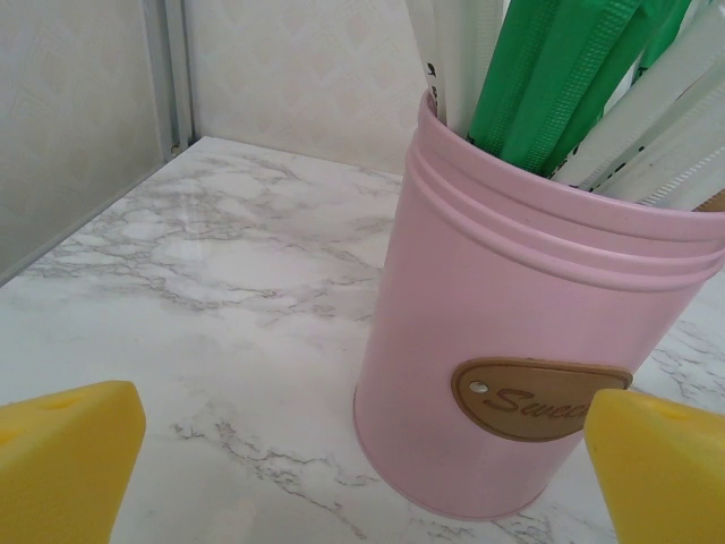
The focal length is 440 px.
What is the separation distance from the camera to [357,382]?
244 millimetres

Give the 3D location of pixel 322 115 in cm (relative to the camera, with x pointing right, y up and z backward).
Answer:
(-4.2, 16.8, -48.0)

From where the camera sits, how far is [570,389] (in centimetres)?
13.5

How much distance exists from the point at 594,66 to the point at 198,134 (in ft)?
1.68

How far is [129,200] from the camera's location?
358 mm

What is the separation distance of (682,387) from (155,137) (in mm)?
510

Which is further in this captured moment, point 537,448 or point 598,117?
point 537,448

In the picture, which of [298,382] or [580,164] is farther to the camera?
[298,382]

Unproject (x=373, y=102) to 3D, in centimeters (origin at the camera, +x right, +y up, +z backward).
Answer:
(1.3, 17.4, -46.1)

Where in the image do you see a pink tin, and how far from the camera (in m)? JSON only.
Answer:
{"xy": [532, 341], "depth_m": 0.126}

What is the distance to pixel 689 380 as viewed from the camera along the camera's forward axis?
28.0 cm

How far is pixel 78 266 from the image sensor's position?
287 millimetres

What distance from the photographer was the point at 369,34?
0.42 meters

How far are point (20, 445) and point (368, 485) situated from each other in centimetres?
16.1

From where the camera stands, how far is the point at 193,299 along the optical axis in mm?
278

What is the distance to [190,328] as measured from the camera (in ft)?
0.85

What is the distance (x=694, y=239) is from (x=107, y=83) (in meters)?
0.44

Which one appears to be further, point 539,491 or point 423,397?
point 539,491
